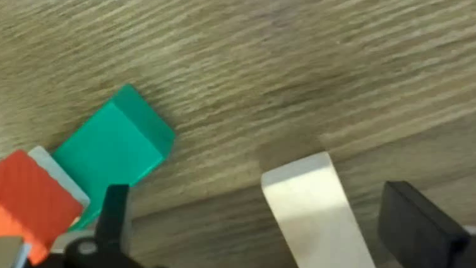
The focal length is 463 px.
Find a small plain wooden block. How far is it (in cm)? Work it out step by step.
Location: (320, 230)
Opposite edges: (287, 245), (355, 216)
Apparent size = √((355 - 287)² + (245 - 216)²) = 74 px
Actual size ≈ 2.9 cm
Distance from the camera = focal length × actual size / apparent size = 463 × 2.9 / 74 = 18.1 cm
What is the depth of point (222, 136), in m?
0.193
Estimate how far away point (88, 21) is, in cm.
18.3
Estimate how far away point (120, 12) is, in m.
0.181
